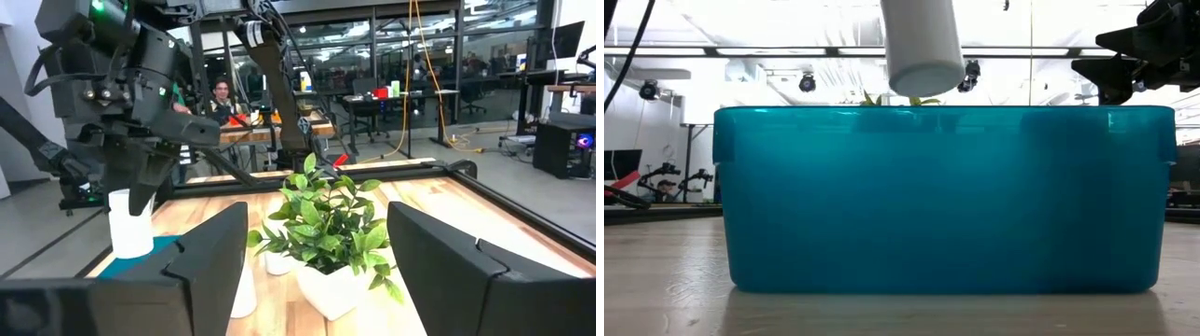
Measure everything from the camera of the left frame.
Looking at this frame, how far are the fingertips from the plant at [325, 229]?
My estimate: 20 centimetres.

